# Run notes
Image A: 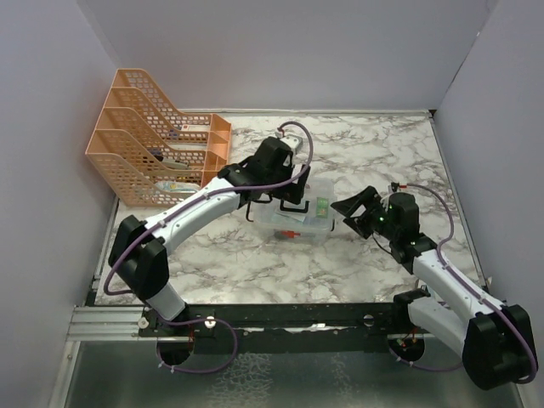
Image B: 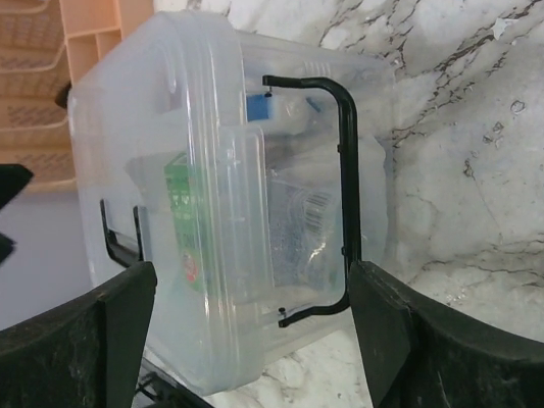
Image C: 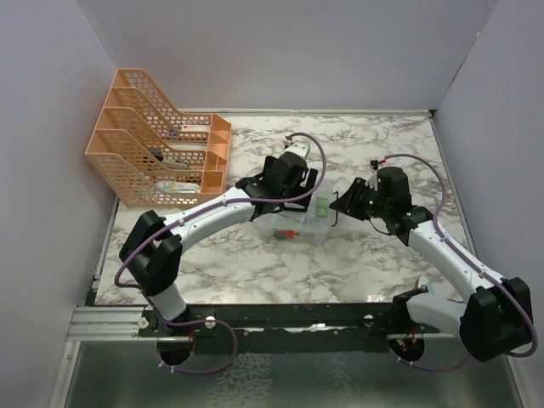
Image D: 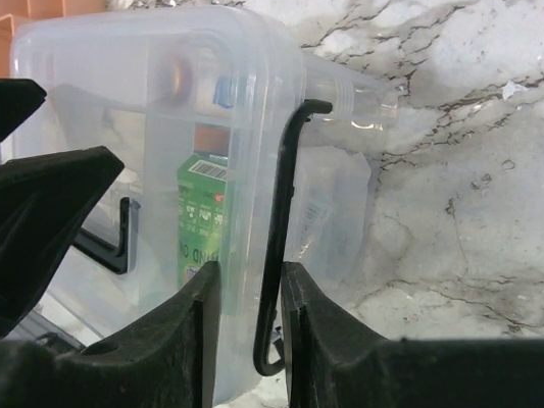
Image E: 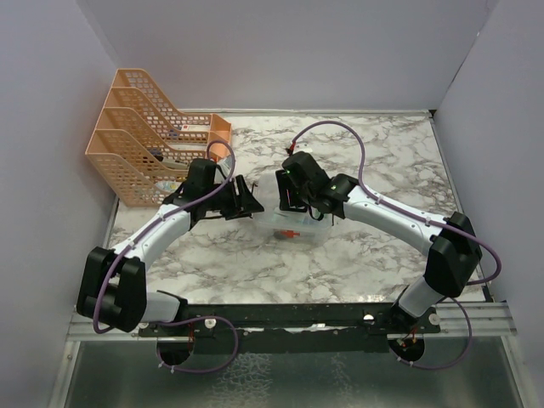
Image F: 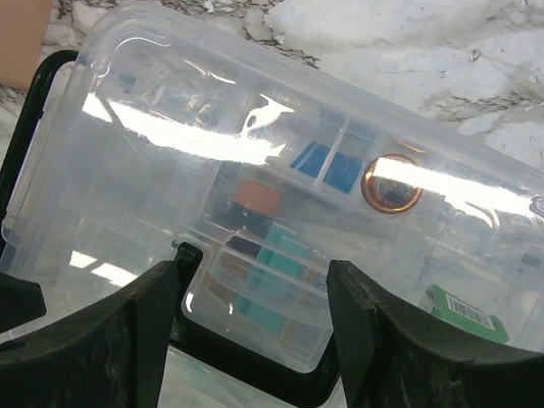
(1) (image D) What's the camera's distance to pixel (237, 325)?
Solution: approx. 15.8 centimeters
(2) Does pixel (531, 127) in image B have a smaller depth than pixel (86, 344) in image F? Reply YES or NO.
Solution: NO
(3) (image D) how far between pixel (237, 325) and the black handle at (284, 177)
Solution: approx. 6.2 centimeters
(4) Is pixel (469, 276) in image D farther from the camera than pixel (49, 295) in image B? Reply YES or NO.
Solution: NO
